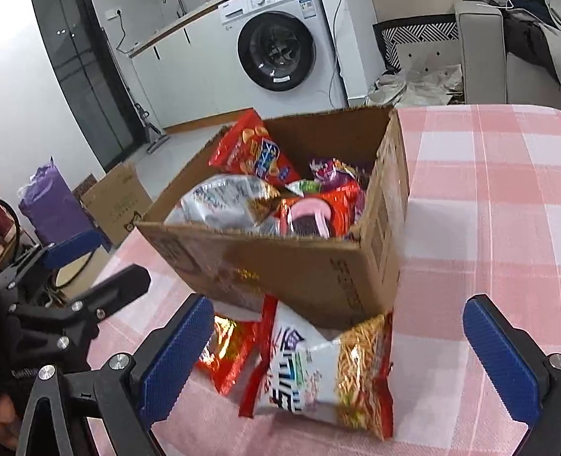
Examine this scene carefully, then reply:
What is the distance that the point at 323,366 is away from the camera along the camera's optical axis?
152 mm

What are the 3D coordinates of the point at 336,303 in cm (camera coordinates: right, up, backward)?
(3.4, -4.7, -18.4)

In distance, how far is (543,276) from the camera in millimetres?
170

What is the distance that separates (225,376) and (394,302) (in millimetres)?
144

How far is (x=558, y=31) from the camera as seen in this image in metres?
0.644

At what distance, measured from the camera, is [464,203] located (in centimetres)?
25.9

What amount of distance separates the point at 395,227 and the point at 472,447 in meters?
0.163

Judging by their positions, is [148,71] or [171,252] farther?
[148,71]

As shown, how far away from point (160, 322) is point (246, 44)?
173.1 centimetres

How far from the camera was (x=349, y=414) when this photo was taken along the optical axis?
14.5 cm

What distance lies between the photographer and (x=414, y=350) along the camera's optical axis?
18.4 cm

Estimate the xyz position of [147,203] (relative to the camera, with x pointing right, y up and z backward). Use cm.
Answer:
(-74.2, 12.6, -155.8)

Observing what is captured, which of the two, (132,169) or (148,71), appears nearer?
(132,169)

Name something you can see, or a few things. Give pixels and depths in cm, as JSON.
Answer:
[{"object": "noodle bag", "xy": [325, 371], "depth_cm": 15.0}]

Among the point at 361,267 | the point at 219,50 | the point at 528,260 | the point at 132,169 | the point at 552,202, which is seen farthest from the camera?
the point at 219,50

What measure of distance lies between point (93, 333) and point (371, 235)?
0.157 metres

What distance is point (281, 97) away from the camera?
1.764m

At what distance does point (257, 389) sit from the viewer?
182 mm
